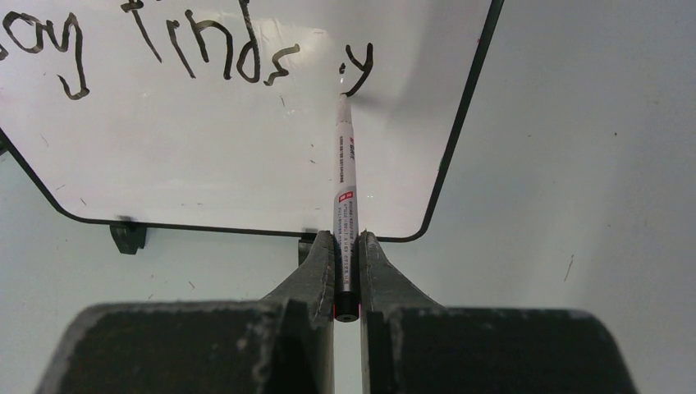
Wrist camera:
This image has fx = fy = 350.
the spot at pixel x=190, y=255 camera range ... 12.2 in
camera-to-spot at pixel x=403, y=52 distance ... 7.5 in
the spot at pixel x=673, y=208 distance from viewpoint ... 12.4 in
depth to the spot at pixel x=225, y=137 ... 9.1 in
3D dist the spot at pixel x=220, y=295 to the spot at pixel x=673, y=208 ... 16.2 in
